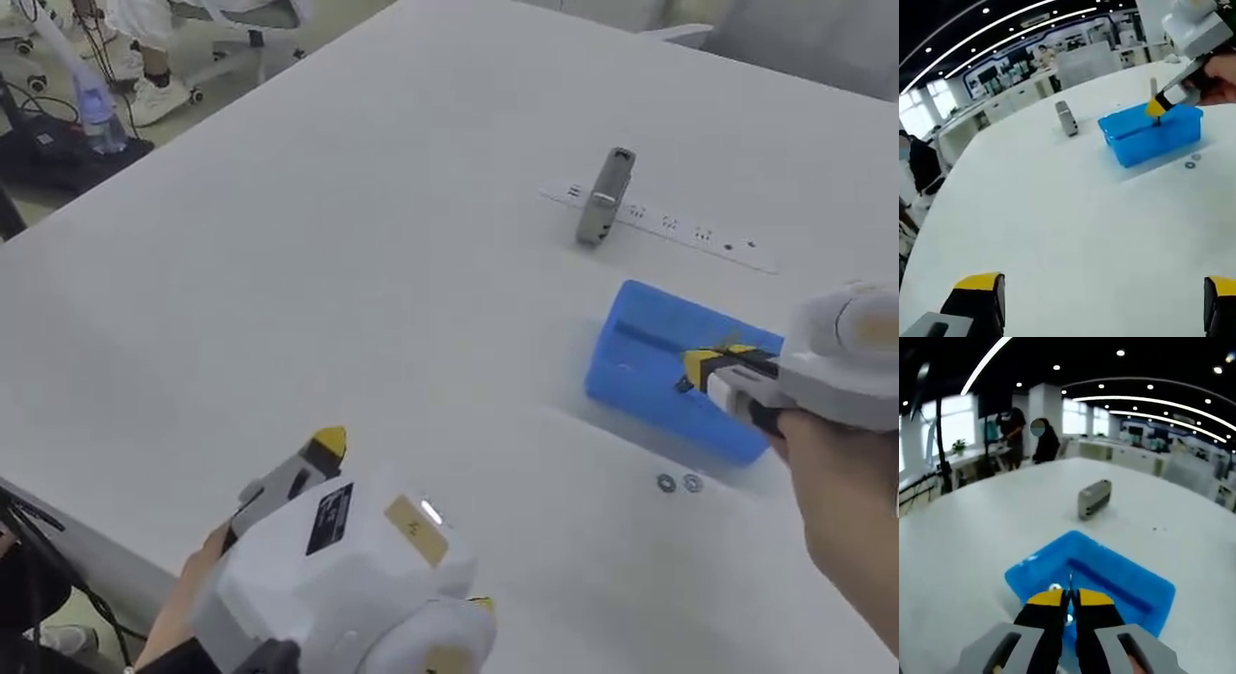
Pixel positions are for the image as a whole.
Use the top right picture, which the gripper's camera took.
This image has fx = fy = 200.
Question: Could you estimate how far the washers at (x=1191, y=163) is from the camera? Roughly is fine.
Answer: Depth: 267 mm.

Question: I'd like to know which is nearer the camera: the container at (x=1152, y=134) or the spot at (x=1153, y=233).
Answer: Pretty sure it's the spot at (x=1153, y=233).

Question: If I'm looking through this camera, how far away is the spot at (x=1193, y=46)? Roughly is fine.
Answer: Roughly 162 mm.

